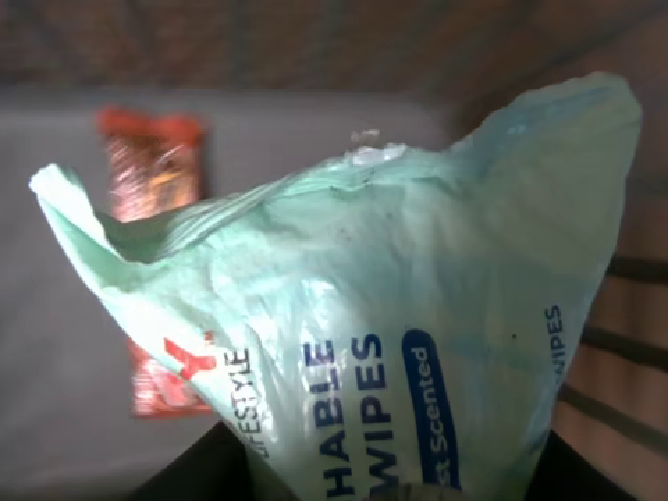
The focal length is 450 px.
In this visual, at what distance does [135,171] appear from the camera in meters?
0.238

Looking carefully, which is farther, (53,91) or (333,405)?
(53,91)

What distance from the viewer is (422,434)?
2.41 inches

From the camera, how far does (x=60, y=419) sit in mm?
258

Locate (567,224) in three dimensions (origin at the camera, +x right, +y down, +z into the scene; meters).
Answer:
(0.039, -0.004, 0.073)

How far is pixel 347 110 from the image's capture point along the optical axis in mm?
264

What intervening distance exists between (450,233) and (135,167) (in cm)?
20.8

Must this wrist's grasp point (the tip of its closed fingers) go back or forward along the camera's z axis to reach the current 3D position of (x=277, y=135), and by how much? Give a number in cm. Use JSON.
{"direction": "forward", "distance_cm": 16.5}

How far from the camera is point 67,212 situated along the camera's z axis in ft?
0.247

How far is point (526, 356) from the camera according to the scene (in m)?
0.066

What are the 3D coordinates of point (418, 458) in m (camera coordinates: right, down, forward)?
(0.012, 0.028, 0.061)

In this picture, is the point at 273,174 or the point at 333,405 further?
the point at 273,174

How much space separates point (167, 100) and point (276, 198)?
0.194 m

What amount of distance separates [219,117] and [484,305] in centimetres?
21.7

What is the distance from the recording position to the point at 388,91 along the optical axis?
0.257 metres

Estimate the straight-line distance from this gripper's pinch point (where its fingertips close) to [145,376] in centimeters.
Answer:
19.5

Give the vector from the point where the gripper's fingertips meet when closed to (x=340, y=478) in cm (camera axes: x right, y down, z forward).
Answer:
(-0.7, -0.3, -3.4)

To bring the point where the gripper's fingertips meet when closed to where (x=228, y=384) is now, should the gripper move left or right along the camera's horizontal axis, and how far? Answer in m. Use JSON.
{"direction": "left", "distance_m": 0.023}

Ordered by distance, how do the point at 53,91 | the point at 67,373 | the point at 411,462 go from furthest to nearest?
the point at 67,373, the point at 53,91, the point at 411,462

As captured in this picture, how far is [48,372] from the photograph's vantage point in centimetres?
25.4

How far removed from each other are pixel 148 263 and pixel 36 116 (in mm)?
210

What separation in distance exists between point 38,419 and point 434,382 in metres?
0.269

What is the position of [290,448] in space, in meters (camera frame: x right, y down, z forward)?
(-0.006, 0.027, 0.063)

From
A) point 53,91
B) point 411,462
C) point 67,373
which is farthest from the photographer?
point 67,373

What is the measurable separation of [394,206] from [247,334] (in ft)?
0.101

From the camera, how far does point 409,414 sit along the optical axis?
0.062 metres
